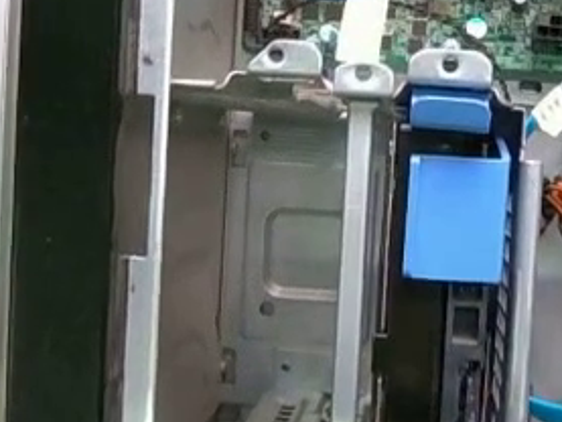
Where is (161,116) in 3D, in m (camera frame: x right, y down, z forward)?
(-0.023, -0.019, 0.166)

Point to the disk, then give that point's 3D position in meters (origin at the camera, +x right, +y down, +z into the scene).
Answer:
[453, 222], at (0.036, 0.002, 0.166)

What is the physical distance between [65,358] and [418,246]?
0.073m

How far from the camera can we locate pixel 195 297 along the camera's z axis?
11.49 inches

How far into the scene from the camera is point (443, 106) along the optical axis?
6.26 inches

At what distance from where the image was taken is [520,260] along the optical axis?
17.4 cm

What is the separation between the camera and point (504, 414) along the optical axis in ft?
0.578

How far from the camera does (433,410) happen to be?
174 mm

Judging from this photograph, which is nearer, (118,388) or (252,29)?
(118,388)

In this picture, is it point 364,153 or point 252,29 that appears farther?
point 252,29

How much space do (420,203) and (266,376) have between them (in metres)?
0.186

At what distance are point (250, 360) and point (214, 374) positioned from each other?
2.2 centimetres

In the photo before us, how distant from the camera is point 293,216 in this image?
331 mm

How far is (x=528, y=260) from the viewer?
174 millimetres

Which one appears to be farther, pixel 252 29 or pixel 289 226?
pixel 289 226

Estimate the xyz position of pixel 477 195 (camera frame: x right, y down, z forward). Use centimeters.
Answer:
(4.1, -0.3, 16.5)

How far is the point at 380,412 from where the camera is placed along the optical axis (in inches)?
6.97

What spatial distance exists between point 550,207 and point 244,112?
0.128 meters
